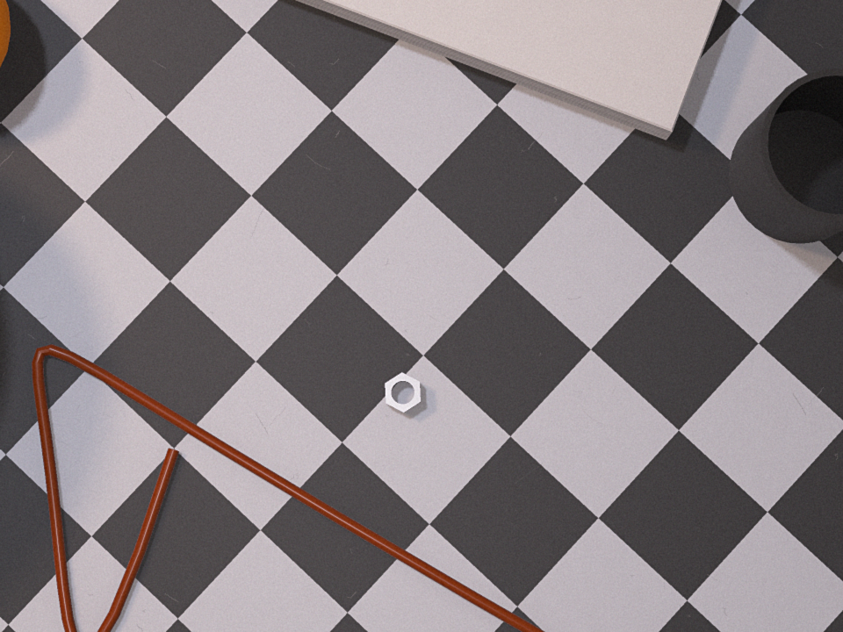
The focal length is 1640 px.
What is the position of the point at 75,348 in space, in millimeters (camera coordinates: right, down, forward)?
(-162, 15, 769)

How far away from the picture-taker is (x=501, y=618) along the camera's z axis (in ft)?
2.471

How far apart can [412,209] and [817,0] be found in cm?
21.8

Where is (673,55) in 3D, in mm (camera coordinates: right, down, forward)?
(117, -120, 757)

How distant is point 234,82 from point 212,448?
174 mm

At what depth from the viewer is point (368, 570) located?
760 millimetres

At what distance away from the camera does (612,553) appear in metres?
0.760

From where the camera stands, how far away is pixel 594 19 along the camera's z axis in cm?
75.9

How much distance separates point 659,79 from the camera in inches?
29.78

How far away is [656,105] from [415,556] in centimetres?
23.6

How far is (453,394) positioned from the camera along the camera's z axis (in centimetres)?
76.6

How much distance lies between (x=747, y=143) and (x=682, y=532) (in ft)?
0.595

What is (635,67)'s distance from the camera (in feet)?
2.484

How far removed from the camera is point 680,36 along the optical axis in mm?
758

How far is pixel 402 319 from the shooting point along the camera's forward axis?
2.524ft

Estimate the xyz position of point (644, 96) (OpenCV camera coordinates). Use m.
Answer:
(0.103, -0.101, 0.756)

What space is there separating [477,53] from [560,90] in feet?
0.138

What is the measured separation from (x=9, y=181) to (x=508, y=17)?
248mm
